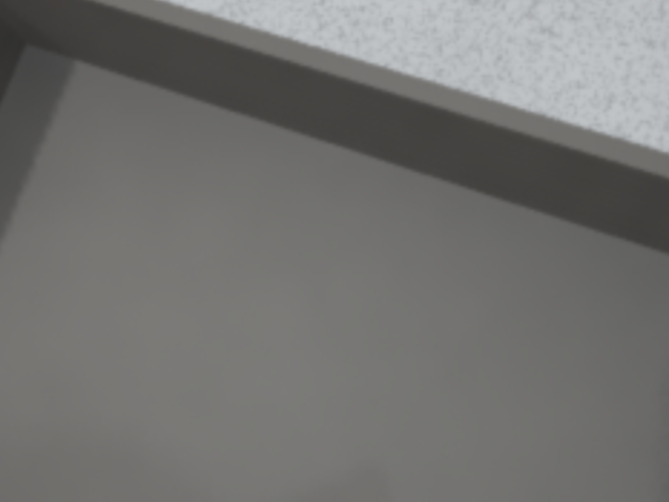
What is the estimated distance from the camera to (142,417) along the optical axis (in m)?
0.185

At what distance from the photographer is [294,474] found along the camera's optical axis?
181mm

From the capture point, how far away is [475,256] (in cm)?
19.3

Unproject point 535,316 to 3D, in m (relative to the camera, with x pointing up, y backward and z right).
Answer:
(-0.019, -0.189, 0.054)

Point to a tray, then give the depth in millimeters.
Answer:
[371, 357], 187 millimeters

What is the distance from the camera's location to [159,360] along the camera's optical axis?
0.188 m

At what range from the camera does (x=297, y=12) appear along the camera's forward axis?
0.213 meters

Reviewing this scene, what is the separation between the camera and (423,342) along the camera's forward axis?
0.616 ft

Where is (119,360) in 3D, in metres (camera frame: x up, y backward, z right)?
(-0.033, -0.188, -0.065)

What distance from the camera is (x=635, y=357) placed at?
0.611 feet

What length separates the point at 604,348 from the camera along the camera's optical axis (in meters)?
0.187
